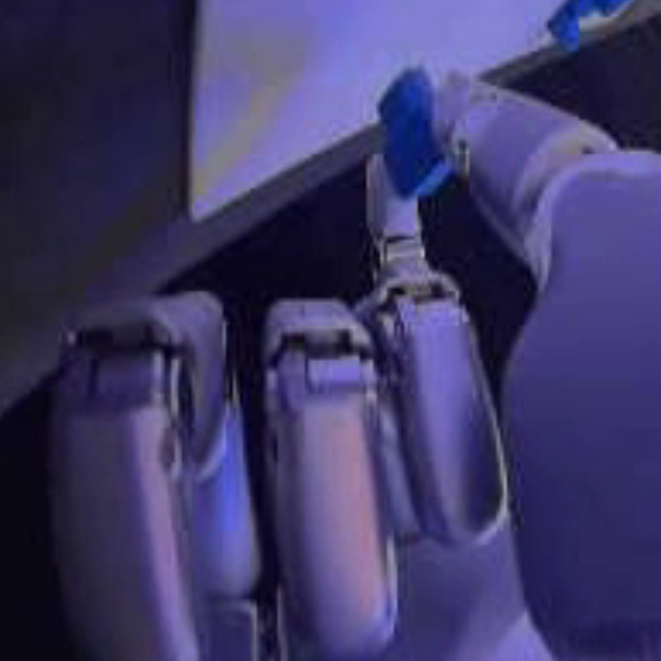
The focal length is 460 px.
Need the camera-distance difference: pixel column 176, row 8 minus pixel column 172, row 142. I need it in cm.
-4.6 centimeters.
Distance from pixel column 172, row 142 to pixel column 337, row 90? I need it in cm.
6.6 centimeters.
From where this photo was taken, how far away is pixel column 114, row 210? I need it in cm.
15.5 centimeters.
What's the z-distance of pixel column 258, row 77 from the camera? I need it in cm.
13.4 centimeters.
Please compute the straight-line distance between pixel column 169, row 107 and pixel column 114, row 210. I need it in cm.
4.1 centimeters.
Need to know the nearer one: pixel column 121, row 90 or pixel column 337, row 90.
Pixel column 121, row 90.
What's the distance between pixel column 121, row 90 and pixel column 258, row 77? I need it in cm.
4.1 centimeters.
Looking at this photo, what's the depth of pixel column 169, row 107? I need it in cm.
12.9 centimeters.
